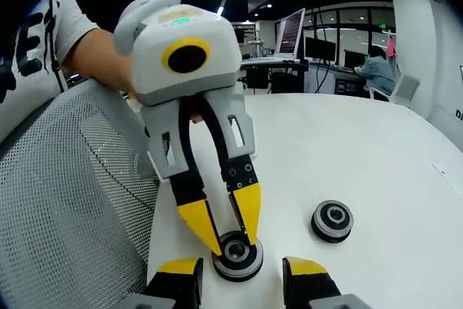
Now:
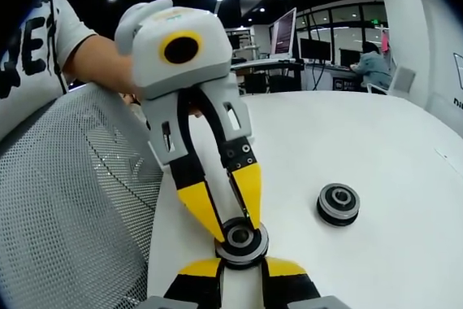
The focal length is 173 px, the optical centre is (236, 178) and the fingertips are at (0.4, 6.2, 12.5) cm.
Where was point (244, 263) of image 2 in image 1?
[240, 276]
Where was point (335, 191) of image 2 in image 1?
[330, 209]
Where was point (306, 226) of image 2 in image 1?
[300, 240]
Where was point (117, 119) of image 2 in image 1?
[116, 118]
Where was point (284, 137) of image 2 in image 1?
[284, 145]
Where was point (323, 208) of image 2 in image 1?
[317, 225]
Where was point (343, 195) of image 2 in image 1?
[337, 213]
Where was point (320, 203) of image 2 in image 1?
[315, 220]
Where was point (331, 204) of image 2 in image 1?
[325, 222]
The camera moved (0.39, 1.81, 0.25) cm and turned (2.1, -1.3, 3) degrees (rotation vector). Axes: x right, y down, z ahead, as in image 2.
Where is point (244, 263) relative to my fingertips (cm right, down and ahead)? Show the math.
Same point in image 1: (240, 276)
Lens distortion: too large to triangulate
Depth by eye ≈ 11.1 cm
Right of the camera ≈ 0.6 cm
Down from the camera ≈ 6.0 cm
From the fingertips = (right, down, depth) - fingertips = (0.6, 6.0, 11.1) - (0.4, 6.2, 12.5) = (0.2, -0.2, -1.4) cm
Between the fingers? yes
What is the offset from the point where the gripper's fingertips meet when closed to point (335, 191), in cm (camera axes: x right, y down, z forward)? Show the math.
Same point in image 1: (330, 209)
Lens distortion: too large to triangulate
Depth by eye ≈ 13.9 cm
Right of the camera ≈ 9.0 cm
Down from the camera ≈ 1.2 cm
From the fingertips = (right, down, depth) - fingertips = (9.0, 1.2, 13.9) - (0.4, 6.2, 12.5) = (8.6, -5.0, 1.4) cm
Between the fingers? no
